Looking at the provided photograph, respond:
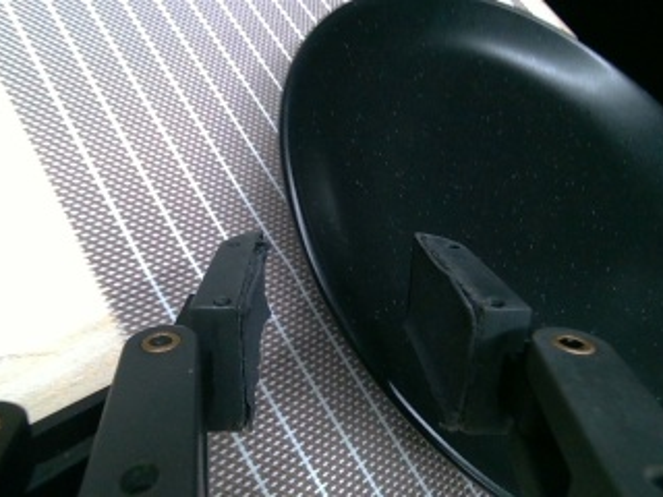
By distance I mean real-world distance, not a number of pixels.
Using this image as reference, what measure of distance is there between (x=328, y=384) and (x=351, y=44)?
0.122m

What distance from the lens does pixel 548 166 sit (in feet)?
0.654

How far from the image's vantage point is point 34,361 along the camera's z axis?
0.335ft

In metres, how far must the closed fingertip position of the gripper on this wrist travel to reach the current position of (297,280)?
0.028

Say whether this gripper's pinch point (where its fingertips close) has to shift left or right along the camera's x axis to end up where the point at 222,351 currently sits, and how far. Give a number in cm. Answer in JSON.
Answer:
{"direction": "left", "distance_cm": 2.0}

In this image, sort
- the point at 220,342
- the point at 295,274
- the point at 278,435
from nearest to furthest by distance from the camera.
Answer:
the point at 220,342 < the point at 278,435 < the point at 295,274

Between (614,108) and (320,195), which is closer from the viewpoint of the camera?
(320,195)

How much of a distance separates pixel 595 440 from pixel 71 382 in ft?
0.348

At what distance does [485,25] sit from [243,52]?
111 mm

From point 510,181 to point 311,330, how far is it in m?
0.110

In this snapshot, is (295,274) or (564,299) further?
(564,299)

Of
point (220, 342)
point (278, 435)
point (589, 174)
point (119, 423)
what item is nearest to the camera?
point (119, 423)

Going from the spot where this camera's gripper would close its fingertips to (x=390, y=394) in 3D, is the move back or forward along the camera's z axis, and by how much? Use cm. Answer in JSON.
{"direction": "back", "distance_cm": 2.2}

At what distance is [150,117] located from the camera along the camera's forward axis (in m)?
0.145

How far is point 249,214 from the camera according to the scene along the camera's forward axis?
0.143 meters

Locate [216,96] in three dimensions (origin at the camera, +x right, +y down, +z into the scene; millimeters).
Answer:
(-42, -55, 160)

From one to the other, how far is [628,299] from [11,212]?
0.701ft

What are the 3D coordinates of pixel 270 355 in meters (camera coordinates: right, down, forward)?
(-0.017, 0.030, 0.126)

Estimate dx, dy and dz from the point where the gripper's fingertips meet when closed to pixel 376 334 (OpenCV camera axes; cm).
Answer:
(0.9, 1.6, 0.6)

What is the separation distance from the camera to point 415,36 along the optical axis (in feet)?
0.623

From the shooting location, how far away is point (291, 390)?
0.405 feet

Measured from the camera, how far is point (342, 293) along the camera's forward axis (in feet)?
0.367

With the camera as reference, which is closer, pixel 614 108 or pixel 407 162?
pixel 407 162

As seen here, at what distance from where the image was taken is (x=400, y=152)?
0.172m

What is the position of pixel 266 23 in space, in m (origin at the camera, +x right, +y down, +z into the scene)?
(-0.028, -0.095, 0.187)

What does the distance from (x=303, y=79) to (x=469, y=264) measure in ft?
0.274

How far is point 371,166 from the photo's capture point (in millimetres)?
163
